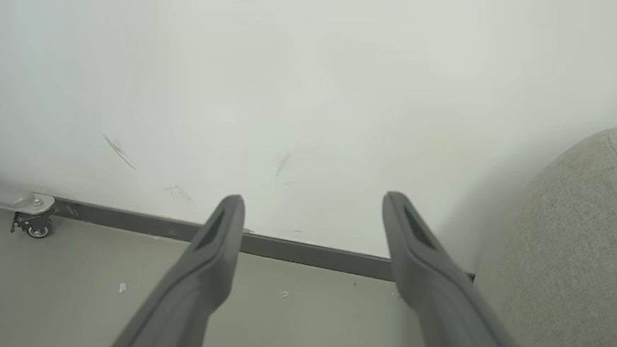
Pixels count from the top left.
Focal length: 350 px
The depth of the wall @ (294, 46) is 37.4 cm.
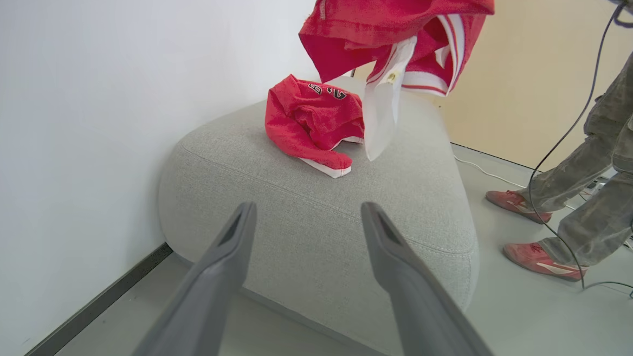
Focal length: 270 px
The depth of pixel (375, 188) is 40.5 cm.
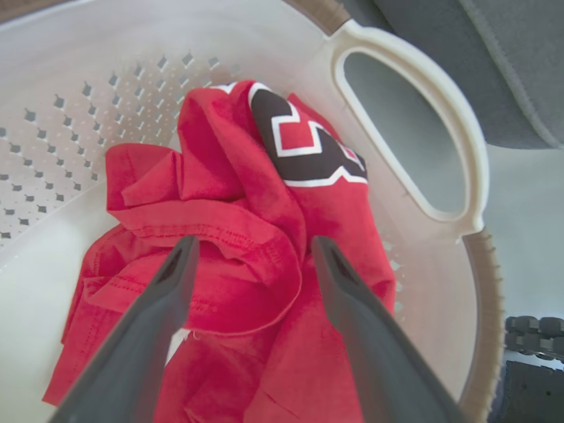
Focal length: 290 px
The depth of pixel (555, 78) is 24.2 cm.
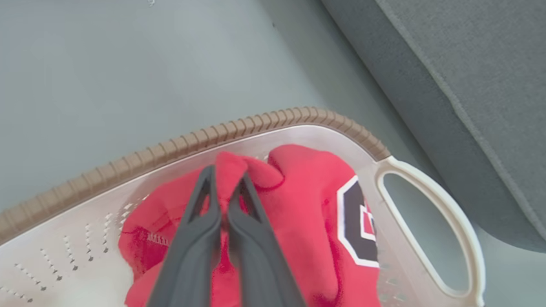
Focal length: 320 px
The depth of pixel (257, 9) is 48.2 cm.
